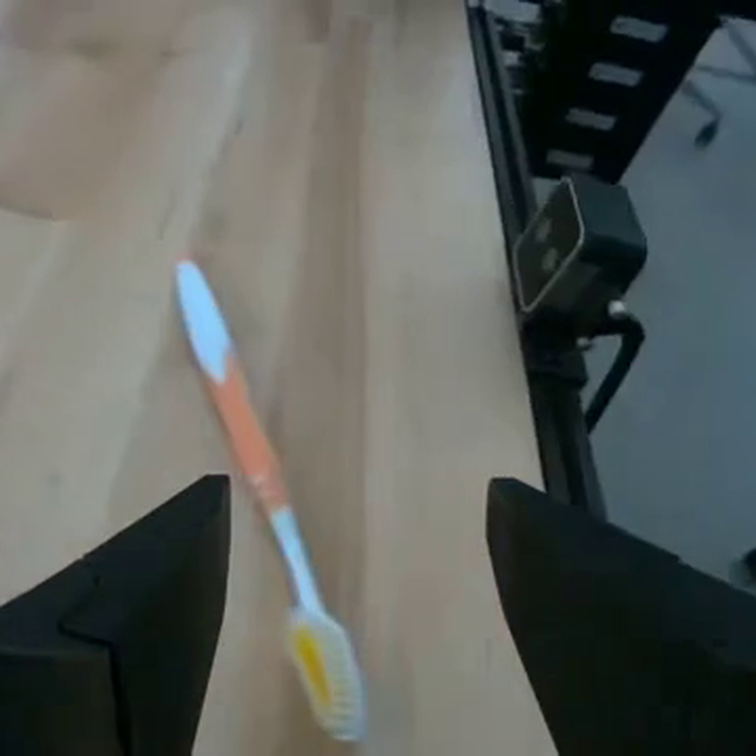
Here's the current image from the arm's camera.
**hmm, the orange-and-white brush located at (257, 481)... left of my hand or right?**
left

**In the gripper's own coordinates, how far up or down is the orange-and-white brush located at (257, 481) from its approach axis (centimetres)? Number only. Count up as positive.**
-4.7

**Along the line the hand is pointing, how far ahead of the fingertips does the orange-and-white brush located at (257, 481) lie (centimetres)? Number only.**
9.4

